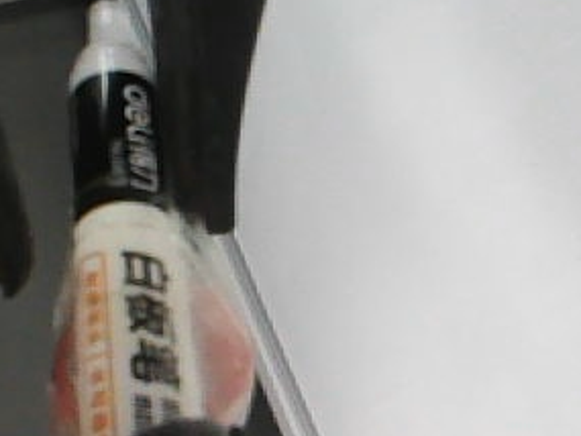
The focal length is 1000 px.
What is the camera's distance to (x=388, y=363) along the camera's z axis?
413 millimetres

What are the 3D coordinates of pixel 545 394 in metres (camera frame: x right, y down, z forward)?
(0.089, 0.063, 0.372)

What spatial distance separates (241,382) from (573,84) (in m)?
0.252

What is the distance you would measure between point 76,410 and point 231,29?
0.058 metres

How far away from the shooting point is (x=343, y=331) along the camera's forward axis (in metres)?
0.427

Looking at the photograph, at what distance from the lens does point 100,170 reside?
150mm

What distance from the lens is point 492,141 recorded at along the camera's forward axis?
0.387m

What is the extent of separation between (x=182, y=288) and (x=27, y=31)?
122.7 centimetres

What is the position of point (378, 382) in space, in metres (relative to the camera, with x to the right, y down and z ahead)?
(0.035, 0.067, 0.416)

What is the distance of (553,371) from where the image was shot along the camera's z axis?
0.370 meters

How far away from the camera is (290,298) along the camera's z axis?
44.6 centimetres

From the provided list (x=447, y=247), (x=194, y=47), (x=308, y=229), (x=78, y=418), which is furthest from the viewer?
(x=308, y=229)

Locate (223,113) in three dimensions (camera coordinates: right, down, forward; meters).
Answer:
(-0.010, -0.016, 0.151)

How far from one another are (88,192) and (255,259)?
312 mm

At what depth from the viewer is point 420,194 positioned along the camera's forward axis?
0.405 m

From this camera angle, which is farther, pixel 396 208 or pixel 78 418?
pixel 396 208

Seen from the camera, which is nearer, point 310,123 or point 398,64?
point 398,64

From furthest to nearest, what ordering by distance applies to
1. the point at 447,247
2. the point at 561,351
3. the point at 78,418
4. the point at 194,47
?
the point at 447,247 > the point at 561,351 > the point at 194,47 > the point at 78,418

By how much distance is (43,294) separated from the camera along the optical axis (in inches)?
45.51

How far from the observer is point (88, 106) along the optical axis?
6.27 inches

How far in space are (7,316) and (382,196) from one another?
815mm

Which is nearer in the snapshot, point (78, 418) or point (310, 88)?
point (78, 418)

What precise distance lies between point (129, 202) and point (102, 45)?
0.037 meters
